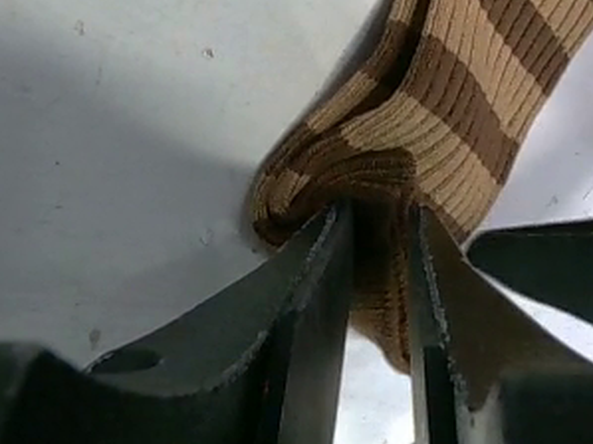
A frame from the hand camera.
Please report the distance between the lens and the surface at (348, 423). ~9.0 inches.
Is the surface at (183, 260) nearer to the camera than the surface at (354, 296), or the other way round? The surface at (183, 260).
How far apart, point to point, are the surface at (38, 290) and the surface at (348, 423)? ~4.9 inches.
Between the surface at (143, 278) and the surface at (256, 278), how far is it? ~1.6 inches.
